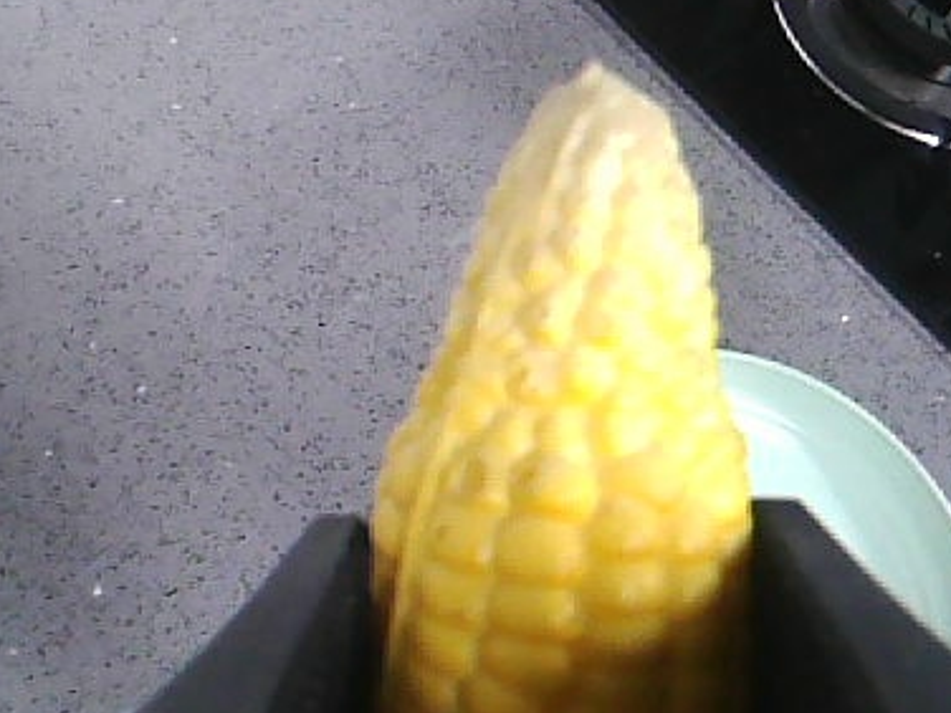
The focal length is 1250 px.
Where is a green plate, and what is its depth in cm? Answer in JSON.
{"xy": [820, 451], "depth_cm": 48.1}
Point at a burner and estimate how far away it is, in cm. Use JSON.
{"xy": [921, 1], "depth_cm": 60.1}
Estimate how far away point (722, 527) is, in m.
0.106
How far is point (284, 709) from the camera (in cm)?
8.5
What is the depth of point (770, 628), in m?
0.104
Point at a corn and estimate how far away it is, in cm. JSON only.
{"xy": [562, 509], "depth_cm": 10.0}
